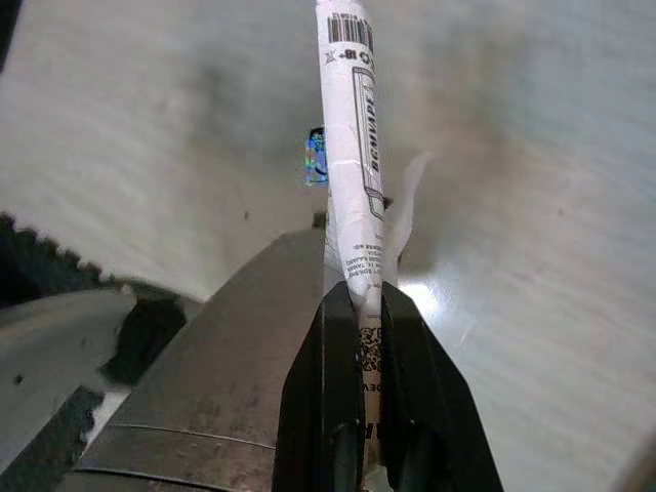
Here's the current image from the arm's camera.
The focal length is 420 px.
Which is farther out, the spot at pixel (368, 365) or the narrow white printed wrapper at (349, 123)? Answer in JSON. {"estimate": "narrow white printed wrapper at (349, 123)"}
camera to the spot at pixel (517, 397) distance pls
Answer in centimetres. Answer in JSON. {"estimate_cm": 57.6}
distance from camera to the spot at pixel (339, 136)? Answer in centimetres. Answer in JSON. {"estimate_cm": 11.0}
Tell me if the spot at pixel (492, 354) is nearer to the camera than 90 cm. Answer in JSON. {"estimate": true}
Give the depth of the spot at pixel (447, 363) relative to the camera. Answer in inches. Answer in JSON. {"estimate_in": 3.1}
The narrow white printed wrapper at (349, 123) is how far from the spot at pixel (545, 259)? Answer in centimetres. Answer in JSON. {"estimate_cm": 54.7}
